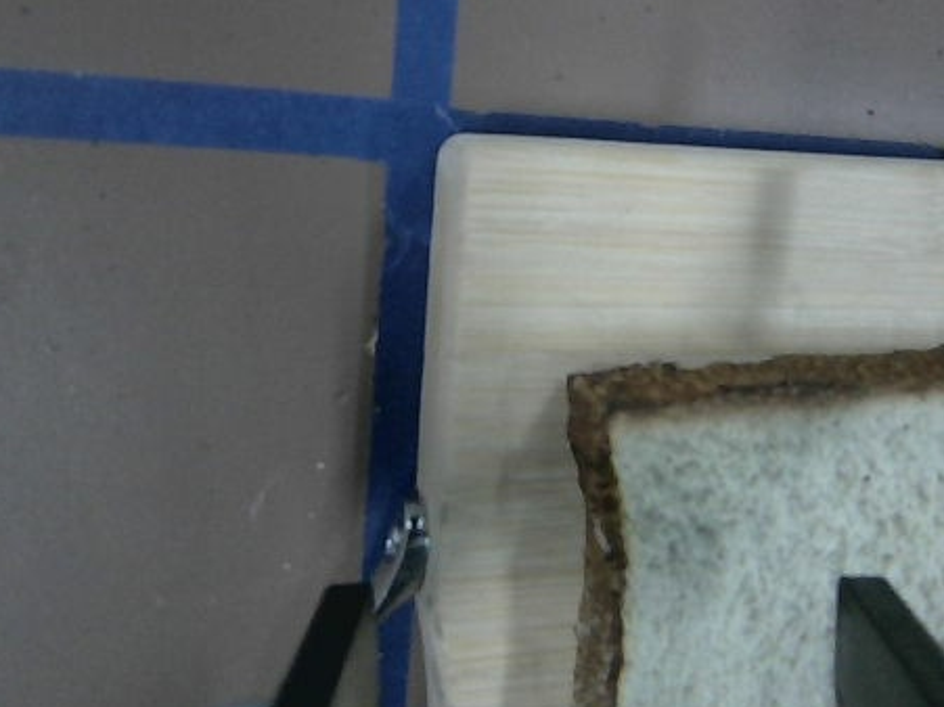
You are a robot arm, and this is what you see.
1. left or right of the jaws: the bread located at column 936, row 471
right
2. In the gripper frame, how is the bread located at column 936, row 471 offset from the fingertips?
0.059 metres to the right, 0.021 metres up and 0.012 metres forward
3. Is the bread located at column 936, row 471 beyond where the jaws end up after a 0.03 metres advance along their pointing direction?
no
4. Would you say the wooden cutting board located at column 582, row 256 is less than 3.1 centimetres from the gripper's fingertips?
no
